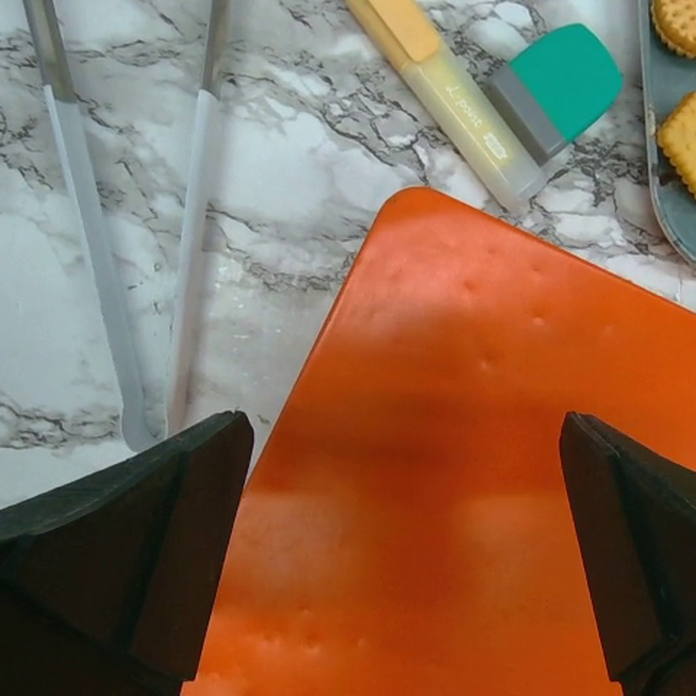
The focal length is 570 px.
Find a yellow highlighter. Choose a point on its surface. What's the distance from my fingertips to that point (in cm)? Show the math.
Where the fingertips would meet: pixel (403, 427), depth ≈ 14.9 cm
Yellow highlighter: pixel (398, 25), depth ≈ 23.7 cm
Forward = object depth - fingertip depth = 23.7 - 14.9 = 8.8 cm
Right of the fingertips ≈ -0.7 cm
Down from the fingertips ≈ -15.7 cm
Straight-line distance = √(forward² + right² + down²) = √(8.8² + (-0.7)² + (-15.7)²) = 18.0 cm
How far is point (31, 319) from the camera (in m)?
0.24
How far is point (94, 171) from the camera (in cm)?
23.9
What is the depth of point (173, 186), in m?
0.24
